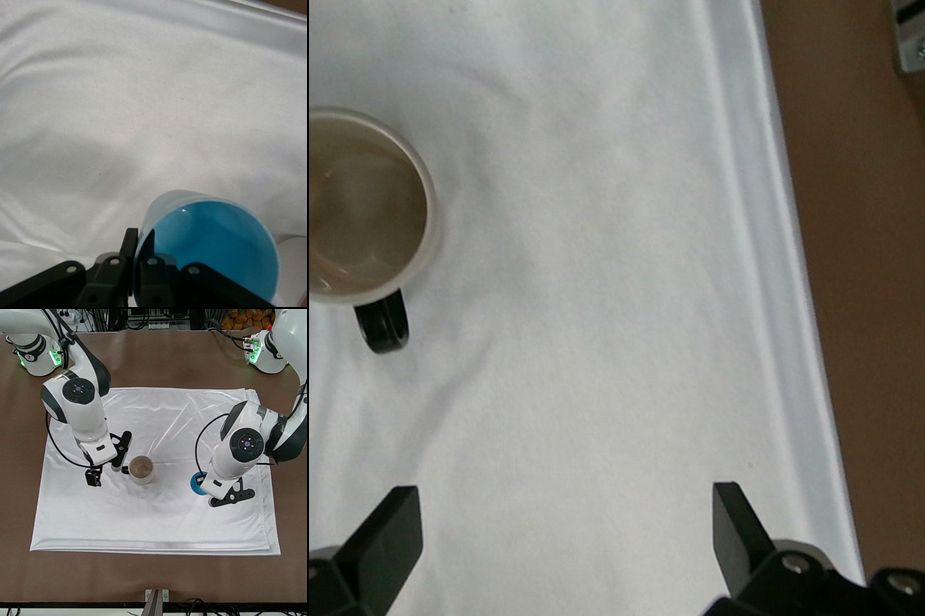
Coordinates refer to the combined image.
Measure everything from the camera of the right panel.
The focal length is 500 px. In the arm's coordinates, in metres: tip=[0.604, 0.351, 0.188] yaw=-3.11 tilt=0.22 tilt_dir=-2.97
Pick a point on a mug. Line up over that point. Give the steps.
Mug: at (328, 199)
Spot straight below the gripper: (522, 373)
Error right in the image ~ -0.118 m
Error up in the image ~ 0.120 m
Image right, in the arm's axes = (cos(yaw), sin(yaw)) = (cos(-3.11), sin(-3.11)) = (-1.000, -0.032)
Image up, in the arm's axes = (-sin(yaw), cos(yaw)) = (0.032, -1.000)
Move = error right * image right + error up * image up = -0.118 * (-1.000, -0.032) + 0.120 * (0.032, -1.000) = (0.122, -0.116) m
Target = tip + move = (0.604, 0.351) + (0.122, -0.116) = (0.726, 0.235) m
Length of the move = sqrt(0.122**2 + (-0.116)**2) = 0.168 m
Lined up already (within 0.02 m)? 0.168 >= 0.02, so no
